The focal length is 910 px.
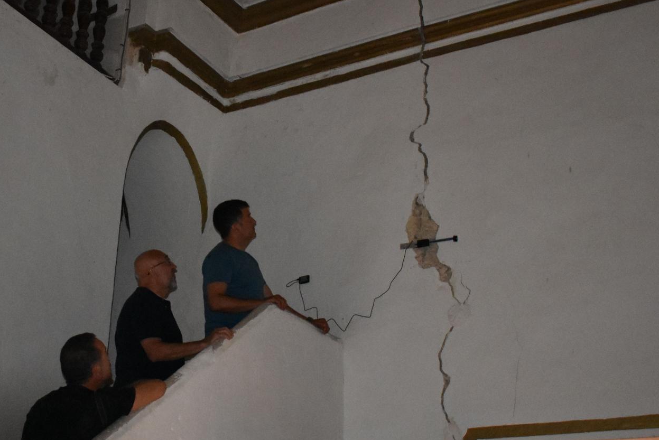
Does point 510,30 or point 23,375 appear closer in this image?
point 23,375

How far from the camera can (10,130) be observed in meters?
4.62

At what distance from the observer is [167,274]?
4.20 metres

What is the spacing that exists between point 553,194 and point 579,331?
0.79 m

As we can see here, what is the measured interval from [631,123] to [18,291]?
3360 millimetres

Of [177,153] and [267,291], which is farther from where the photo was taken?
[177,153]

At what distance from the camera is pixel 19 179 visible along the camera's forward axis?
4.63m

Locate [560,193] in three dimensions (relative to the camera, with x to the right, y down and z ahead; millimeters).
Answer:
(1254, -144, 5054)

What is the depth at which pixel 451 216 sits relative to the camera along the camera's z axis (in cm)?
528

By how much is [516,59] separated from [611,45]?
1.76 ft

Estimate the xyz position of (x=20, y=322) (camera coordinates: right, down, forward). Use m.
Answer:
(-1.56, 0.52, 4.48)

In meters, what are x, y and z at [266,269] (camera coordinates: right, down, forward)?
(-0.40, 0.32, 5.76)

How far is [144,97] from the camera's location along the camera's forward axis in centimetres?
570

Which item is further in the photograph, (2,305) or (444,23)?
(444,23)

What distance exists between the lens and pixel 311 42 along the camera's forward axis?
20.4 ft

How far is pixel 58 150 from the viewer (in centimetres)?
492

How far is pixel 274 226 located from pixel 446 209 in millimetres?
1164

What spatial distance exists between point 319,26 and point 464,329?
244cm

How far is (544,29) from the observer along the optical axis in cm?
546

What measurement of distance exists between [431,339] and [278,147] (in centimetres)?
178

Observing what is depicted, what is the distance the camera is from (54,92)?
4965 mm
